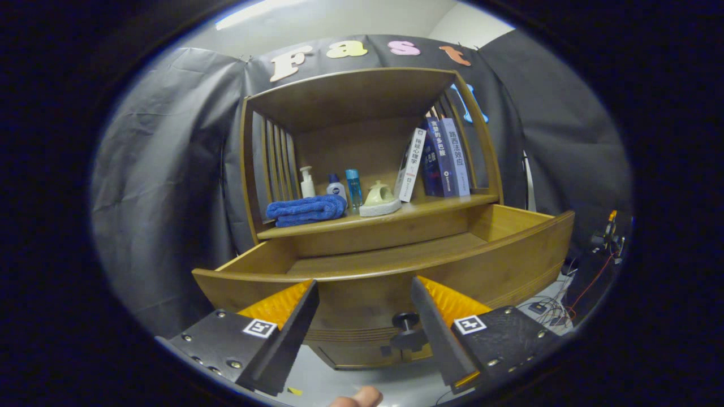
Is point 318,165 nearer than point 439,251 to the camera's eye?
No

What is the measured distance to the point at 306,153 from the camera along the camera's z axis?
2.199ft

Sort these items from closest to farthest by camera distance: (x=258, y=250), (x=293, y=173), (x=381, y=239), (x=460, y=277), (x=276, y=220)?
(x=460, y=277), (x=258, y=250), (x=276, y=220), (x=381, y=239), (x=293, y=173)

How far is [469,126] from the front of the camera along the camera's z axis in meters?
0.70

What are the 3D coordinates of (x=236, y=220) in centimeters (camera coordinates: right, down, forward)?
(-57.7, 4.9, 67.6)

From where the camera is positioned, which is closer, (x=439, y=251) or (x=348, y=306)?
(x=348, y=306)

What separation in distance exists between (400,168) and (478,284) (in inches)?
21.31

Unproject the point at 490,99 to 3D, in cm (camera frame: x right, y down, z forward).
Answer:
(71.1, -73.7, 68.0)

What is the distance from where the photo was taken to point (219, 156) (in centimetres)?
63.8

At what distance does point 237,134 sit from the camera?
65.6 centimetres

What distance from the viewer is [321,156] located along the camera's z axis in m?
0.67

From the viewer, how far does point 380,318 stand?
0.16 m

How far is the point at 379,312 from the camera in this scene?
0.16 m

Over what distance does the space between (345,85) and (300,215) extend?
1.303ft

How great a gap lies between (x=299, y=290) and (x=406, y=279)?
9.2cm

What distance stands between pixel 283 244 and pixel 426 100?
67.0cm

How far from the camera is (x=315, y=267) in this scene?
41.0 cm
